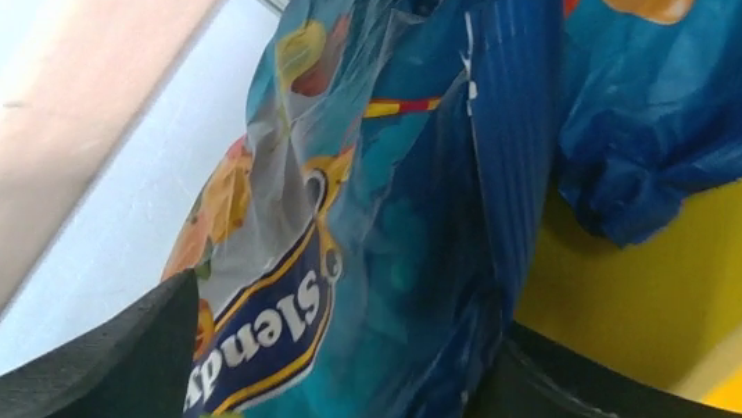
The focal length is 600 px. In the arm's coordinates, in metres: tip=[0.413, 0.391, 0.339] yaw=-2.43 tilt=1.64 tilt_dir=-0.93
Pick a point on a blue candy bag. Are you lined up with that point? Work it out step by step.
Blue candy bag: pixel (735, 20)
Where the gripper would land, going straight down: (313, 289)
Error right in the image ≈ 0.103 m
Error up in the image ≈ 0.018 m
Image right, in the arm's axes = (cos(yaw), sin(yaw)) = (cos(-2.43), sin(-2.43)) = (-0.757, -0.653)
Image up, in the arm's axes = (-sin(yaw), cos(yaw)) = (0.653, -0.757)
Move = error right · image right + error up · image up = 0.103 · (-0.757, -0.653) + 0.018 · (0.653, -0.757) = (-0.066, -0.081) m
Target = tip + move = (0.413, 0.391) + (-0.066, -0.081) = (0.347, 0.310) m
Length of the move = √((-0.066)² + (-0.081)²) = 0.104 m
Lined up (within 0.02 m)? 0.104 ≥ 0.02, so no
